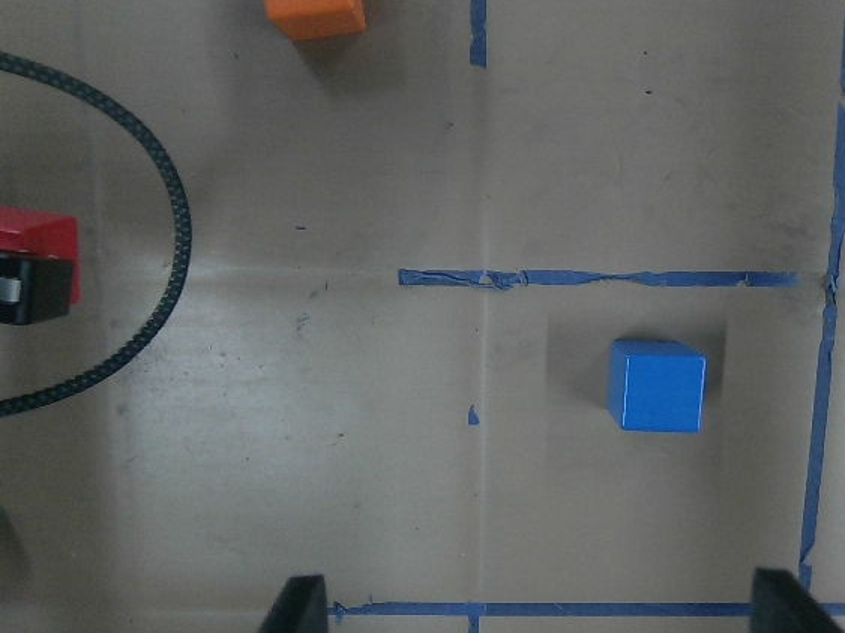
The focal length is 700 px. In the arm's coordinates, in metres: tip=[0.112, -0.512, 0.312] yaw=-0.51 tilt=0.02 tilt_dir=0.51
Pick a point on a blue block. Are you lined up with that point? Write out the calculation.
Blue block: pixel (655, 393)
Going straight down, the gripper lands at: (498, 378)
Offset right in the picture ≈ 0.094 m
Offset up in the picture ≈ -0.004 m
Picture right, in the arm's axes = (cos(yaw), sin(yaw)) = (cos(-0.51), sin(-0.51)) = (0.873, -0.488)
Picture up, in the arm's axes = (-sin(yaw), cos(yaw)) = (0.488, 0.873)
Move = offset right × picture right + offset up × picture up = 0.094 × (0.873, -0.488) + (-0.004) × (0.488, 0.873) = (0.080, -0.049) m
New position = tip + move = (0.112, -0.512) + (0.080, -0.049) = (0.192, -0.561) m
Length of the move = √(0.080² + (-0.049)²) = 0.094 m
Lined up (within 0.02 m)? 0.094 ≥ 0.02, so no
